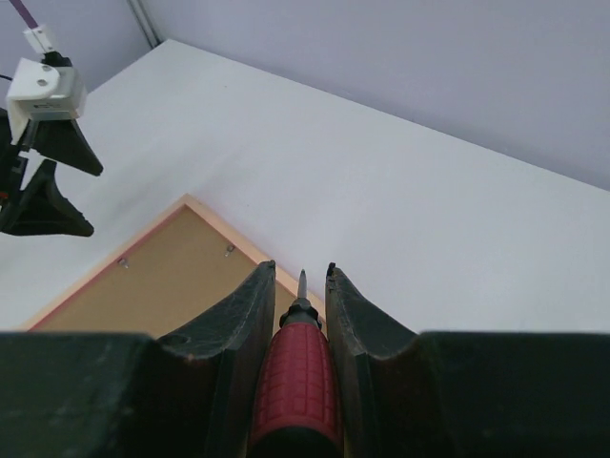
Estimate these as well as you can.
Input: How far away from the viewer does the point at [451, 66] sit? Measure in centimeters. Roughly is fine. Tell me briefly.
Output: The depth is 50 centimeters.
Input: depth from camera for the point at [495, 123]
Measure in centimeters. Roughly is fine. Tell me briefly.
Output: Maybe 52 centimeters.
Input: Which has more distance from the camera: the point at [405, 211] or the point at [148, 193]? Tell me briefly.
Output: The point at [148, 193] is more distant.
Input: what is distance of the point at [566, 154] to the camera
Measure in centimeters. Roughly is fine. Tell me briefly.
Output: Approximately 49 centimeters.
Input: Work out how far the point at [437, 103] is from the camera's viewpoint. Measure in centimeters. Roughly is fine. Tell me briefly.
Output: It's roughly 56 centimeters from the lens.
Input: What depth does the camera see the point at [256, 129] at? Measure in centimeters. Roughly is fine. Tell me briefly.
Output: The point at [256, 129] sits about 63 centimeters away.
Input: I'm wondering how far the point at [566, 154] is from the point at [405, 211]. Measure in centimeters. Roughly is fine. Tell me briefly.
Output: Straight line: 23 centimeters.
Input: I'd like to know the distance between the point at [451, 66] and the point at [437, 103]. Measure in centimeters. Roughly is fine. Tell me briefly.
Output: Somewhere around 7 centimeters.
